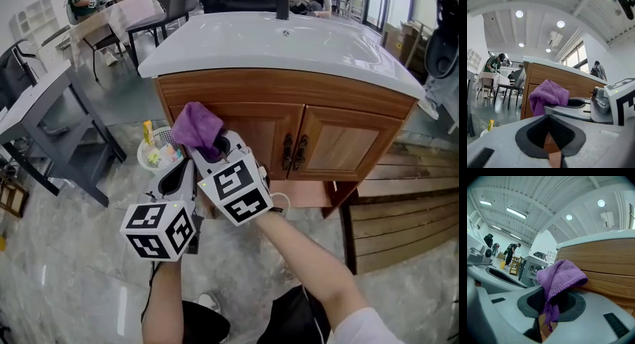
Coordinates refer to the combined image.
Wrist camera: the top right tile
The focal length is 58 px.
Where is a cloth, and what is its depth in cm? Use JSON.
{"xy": [546, 95], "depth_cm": 11.9}
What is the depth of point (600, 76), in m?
1.24
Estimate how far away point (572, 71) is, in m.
0.23
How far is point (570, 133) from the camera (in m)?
0.06
